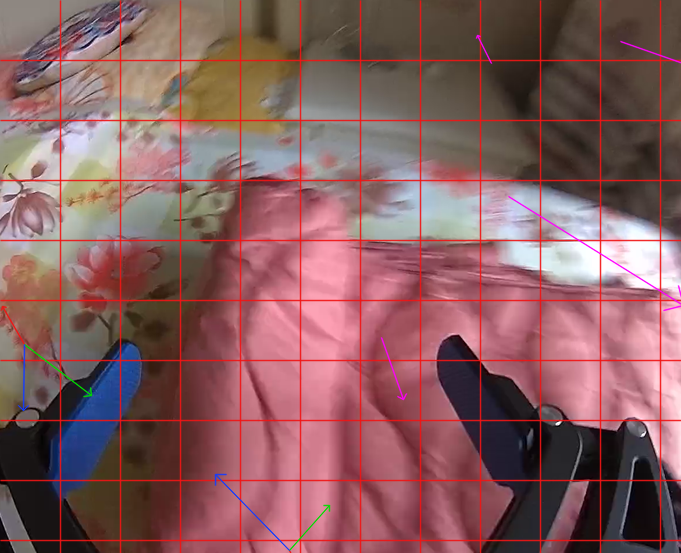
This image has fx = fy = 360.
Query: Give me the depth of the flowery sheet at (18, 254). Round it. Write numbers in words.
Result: Twenty centimetres
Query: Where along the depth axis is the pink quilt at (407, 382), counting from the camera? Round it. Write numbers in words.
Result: Eighteen centimetres
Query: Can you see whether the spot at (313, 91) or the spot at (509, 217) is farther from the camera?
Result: The spot at (313, 91)
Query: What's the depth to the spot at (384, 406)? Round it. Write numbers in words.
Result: Eighteen centimetres
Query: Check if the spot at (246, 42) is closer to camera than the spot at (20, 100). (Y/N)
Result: N
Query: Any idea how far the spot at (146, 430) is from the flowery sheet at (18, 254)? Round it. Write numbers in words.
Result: Eighteen centimetres
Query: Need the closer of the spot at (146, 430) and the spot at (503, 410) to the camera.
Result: The spot at (503, 410)
